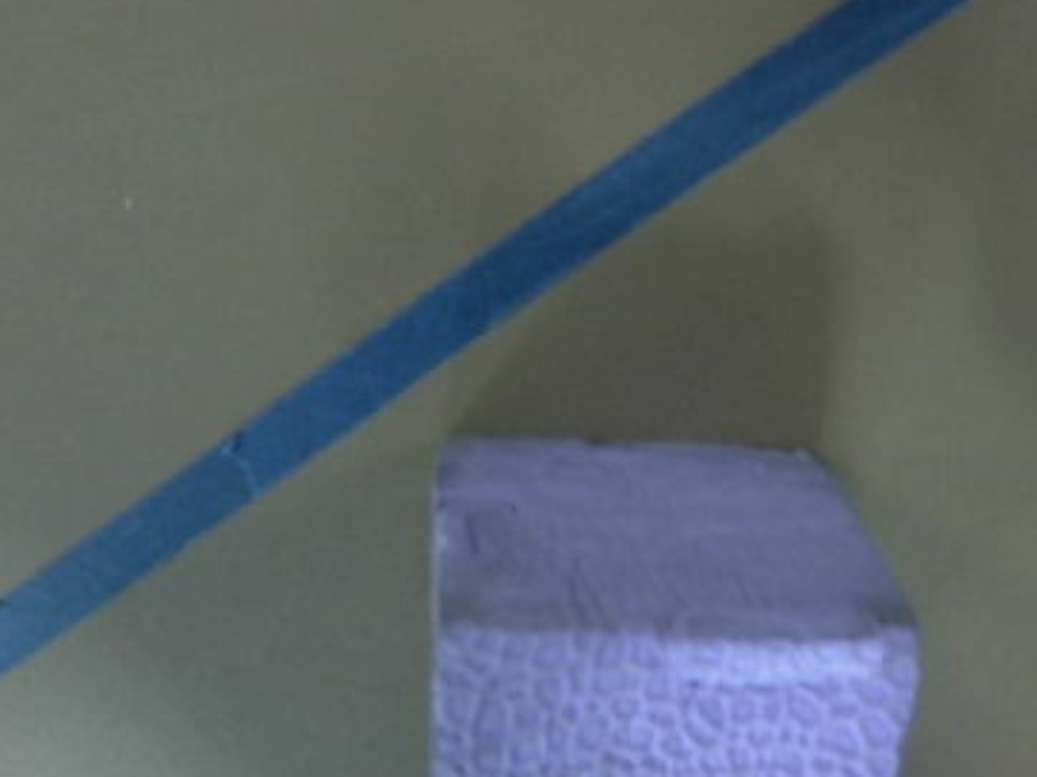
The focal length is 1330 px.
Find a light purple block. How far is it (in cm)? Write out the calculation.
Location: (677, 663)
Opposite edges: (437, 744), (897, 766)
Span in pixels = √((897 - 437)² + (766 - 744)²) = 461 px
Real span ≈ 5.2 cm
Depth = focal length · real span / span in pixels = 1330 · 5.2 / 461 = 15.0 cm
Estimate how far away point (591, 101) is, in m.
0.19
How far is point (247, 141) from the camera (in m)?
0.19
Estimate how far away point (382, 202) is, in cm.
19.3
